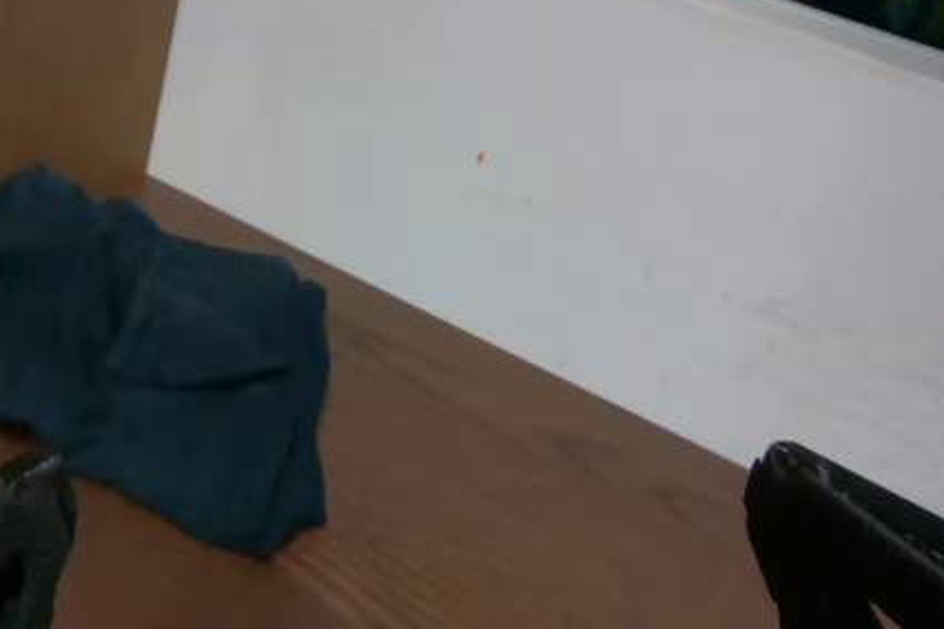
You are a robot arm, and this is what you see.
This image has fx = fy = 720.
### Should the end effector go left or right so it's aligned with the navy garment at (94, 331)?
left

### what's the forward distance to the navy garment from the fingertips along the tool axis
about 0.32 meters

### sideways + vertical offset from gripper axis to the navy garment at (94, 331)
left by 0.21 meters, down by 0.19 meters

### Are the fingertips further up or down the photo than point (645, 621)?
up

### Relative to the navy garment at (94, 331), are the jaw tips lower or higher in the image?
lower

